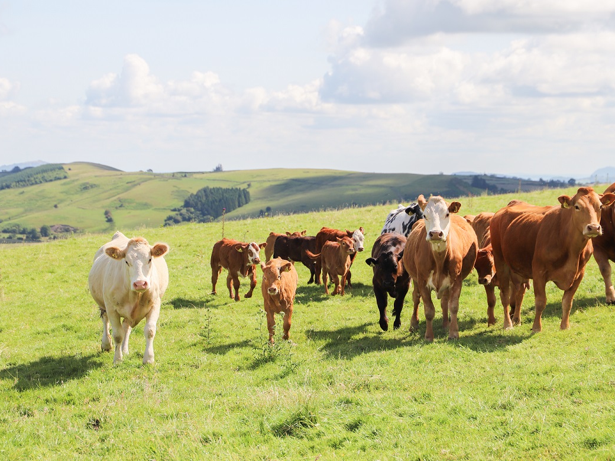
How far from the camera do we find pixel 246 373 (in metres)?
10.1

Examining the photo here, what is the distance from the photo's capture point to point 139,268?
10.7 metres

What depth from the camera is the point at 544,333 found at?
10929mm

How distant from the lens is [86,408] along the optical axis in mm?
8525

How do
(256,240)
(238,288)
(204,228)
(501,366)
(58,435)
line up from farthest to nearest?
(204,228)
(256,240)
(238,288)
(501,366)
(58,435)

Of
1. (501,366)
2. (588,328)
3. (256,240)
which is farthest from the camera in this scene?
(256,240)

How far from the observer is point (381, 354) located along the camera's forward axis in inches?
414

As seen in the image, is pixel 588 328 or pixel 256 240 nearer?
pixel 588 328

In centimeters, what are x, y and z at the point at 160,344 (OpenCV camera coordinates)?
(-304, 236, 1233)

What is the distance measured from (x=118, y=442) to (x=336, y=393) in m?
2.97

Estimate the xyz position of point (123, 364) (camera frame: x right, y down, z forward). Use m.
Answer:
(-3.35, 2.44, 10.84)

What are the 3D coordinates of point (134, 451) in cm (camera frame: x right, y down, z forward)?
(-195, 250, 672)

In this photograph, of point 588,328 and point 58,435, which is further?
point 588,328

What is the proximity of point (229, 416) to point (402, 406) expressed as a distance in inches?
86.1

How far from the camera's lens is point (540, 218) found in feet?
39.1

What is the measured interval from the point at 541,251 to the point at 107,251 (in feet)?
26.0

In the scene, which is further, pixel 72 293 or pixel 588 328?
pixel 72 293

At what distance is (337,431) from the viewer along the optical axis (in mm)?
6940

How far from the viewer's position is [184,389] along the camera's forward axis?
9.28 m

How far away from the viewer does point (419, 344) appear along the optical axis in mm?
11031

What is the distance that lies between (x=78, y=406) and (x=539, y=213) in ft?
30.4

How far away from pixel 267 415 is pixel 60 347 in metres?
6.94

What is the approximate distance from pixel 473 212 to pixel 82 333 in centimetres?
1966
